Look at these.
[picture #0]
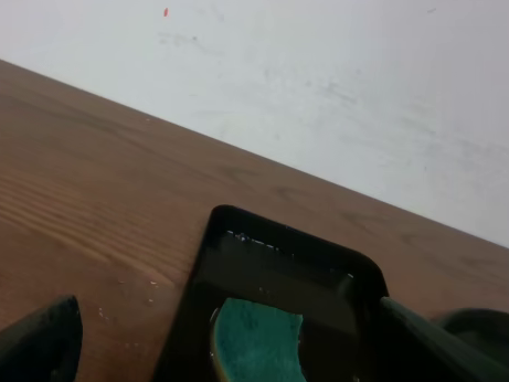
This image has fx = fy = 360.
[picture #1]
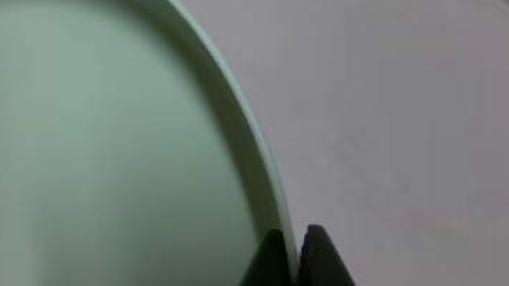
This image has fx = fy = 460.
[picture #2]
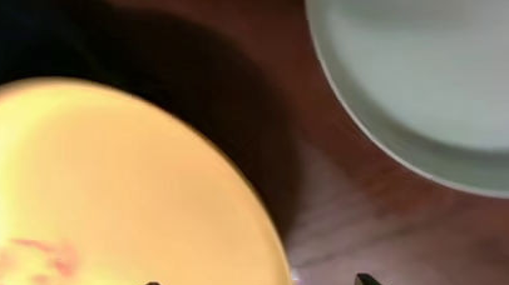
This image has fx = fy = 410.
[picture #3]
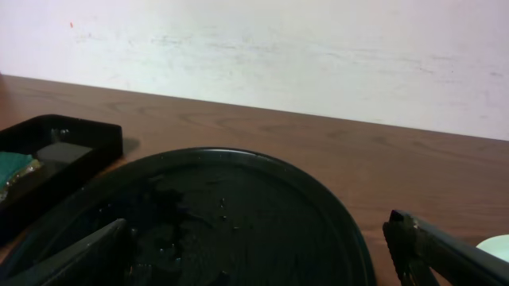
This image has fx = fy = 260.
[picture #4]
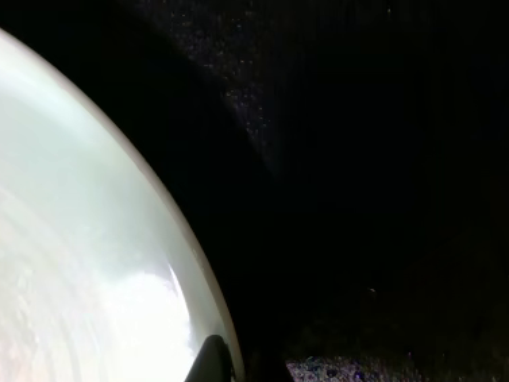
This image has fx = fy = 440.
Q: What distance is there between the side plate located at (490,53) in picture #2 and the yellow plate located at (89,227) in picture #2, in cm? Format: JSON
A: {"answer_cm": 19.9}
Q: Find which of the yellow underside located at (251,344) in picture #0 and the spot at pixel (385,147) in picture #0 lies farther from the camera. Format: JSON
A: {"answer": "spot at pixel (385,147) in picture #0"}
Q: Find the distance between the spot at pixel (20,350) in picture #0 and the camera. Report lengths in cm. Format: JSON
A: {"answer_cm": 6.6}
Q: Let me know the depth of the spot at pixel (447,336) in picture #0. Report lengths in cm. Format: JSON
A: {"answer_cm": 7.5}
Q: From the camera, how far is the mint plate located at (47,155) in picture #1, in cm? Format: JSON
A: {"answer_cm": 12.1}
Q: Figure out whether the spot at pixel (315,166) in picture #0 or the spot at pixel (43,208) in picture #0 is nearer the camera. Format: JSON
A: {"answer": "spot at pixel (43,208) in picture #0"}
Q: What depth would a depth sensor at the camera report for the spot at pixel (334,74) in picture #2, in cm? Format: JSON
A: {"answer_cm": 17.3}
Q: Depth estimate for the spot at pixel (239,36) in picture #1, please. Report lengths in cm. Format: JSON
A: {"answer_cm": 47.8}
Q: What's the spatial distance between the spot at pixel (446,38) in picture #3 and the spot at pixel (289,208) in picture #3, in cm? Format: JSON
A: {"answer_cm": 43.3}
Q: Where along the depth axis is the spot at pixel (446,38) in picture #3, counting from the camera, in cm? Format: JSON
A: {"answer_cm": 46.5}
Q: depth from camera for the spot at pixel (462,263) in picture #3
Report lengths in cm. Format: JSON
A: {"answer_cm": 6.2}
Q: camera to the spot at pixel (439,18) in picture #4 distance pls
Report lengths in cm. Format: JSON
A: {"answer_cm": 8.0}
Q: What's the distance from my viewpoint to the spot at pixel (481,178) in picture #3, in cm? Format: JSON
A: {"answer_cm": 40.3}
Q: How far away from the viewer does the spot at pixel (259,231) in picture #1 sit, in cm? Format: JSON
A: {"answer_cm": 10.6}
